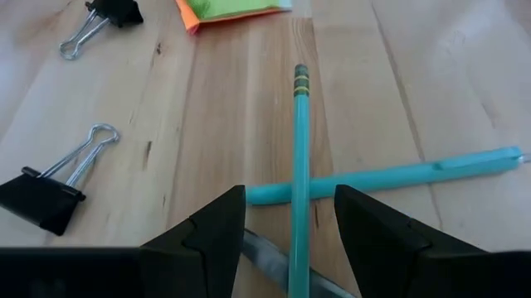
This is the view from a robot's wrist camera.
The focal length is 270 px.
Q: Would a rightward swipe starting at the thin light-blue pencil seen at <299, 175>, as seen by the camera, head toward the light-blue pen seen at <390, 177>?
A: Yes.
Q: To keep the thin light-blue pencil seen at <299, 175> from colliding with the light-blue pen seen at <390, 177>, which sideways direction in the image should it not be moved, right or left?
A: Right.
